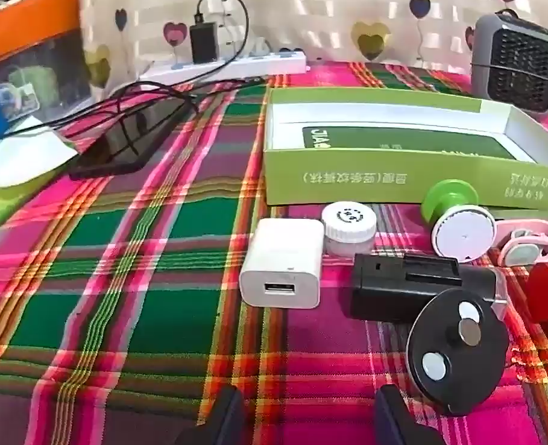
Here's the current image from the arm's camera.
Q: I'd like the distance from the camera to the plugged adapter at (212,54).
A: 539 mm.
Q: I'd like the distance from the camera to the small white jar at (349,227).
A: 170 mm.
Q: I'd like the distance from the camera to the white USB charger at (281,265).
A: 148 mm.
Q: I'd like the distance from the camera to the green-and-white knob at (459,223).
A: 160 mm.
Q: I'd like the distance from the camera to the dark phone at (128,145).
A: 313 mm.
